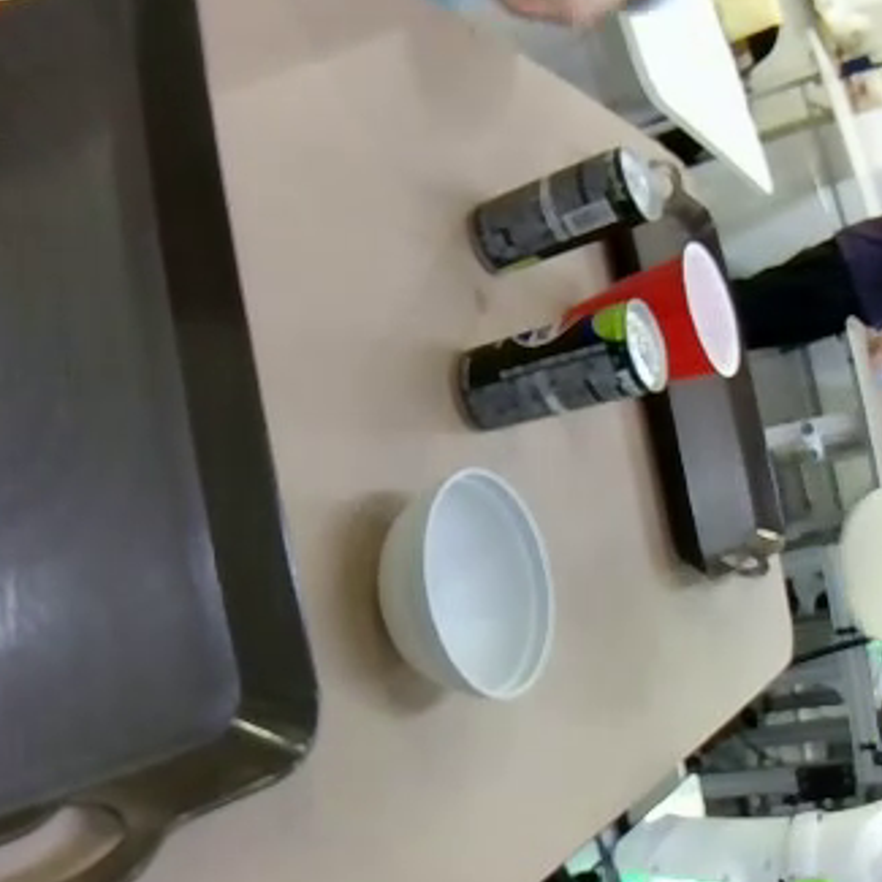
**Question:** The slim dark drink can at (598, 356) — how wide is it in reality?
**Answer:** Somewhere near 0.047 m.

